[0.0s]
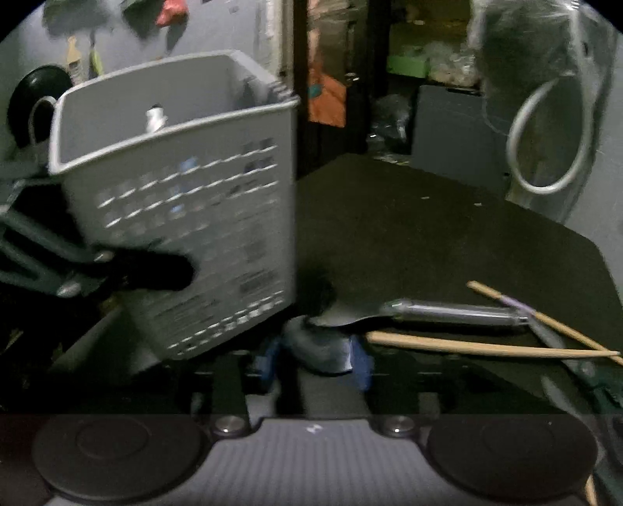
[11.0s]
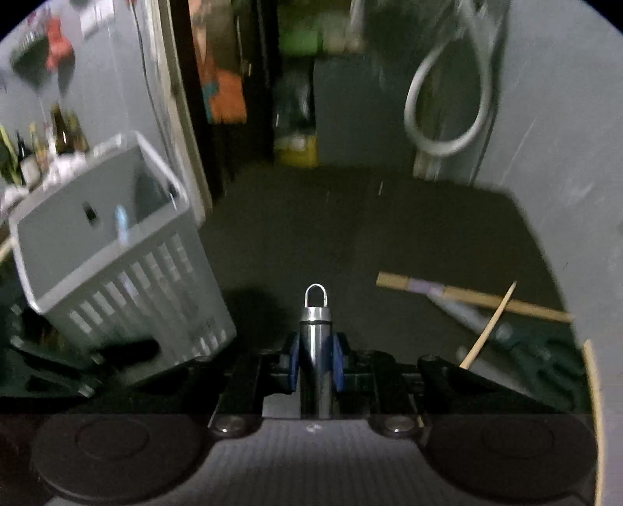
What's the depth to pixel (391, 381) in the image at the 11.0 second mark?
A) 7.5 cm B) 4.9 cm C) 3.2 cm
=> A) 7.5 cm
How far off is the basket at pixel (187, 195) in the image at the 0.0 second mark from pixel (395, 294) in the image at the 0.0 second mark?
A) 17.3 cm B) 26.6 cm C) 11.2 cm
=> A) 17.3 cm
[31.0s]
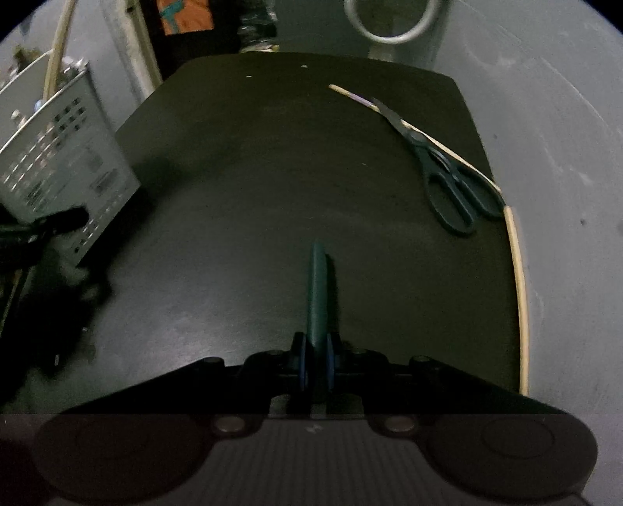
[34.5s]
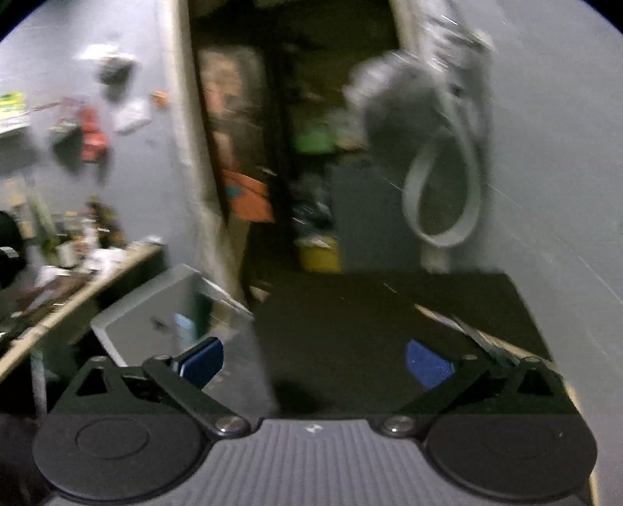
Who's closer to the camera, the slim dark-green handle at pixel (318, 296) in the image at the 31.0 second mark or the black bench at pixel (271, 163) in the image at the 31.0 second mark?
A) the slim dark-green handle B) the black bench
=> A) the slim dark-green handle
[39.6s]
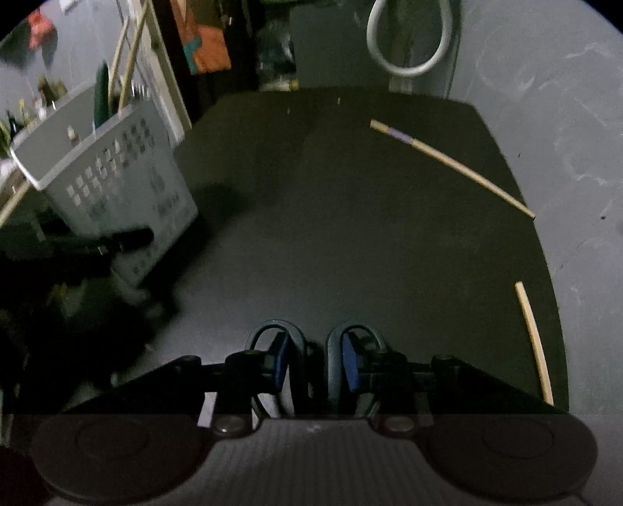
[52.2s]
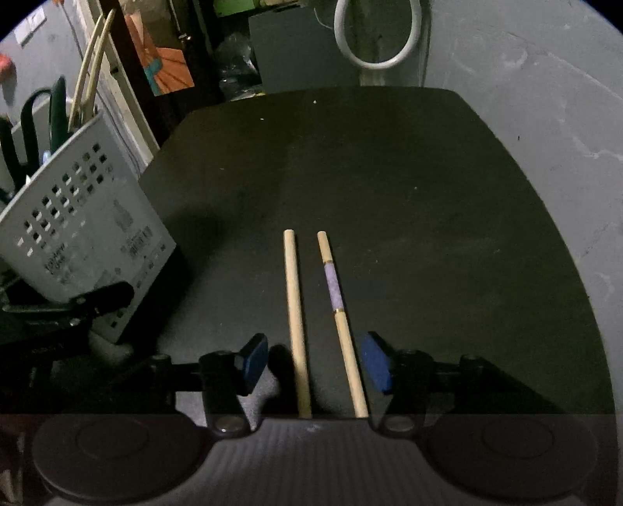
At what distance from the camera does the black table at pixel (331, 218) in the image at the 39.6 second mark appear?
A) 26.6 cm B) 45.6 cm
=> A) 26.6 cm
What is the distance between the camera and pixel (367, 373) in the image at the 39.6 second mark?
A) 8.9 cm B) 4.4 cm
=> A) 8.9 cm
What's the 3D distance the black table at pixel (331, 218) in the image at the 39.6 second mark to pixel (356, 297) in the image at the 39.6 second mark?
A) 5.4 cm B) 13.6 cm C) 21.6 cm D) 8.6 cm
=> D) 8.6 cm
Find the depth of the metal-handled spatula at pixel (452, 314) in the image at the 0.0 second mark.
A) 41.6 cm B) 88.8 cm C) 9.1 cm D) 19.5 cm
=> D) 19.5 cm
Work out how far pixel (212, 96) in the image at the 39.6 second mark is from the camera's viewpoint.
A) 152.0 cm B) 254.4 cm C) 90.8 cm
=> A) 152.0 cm
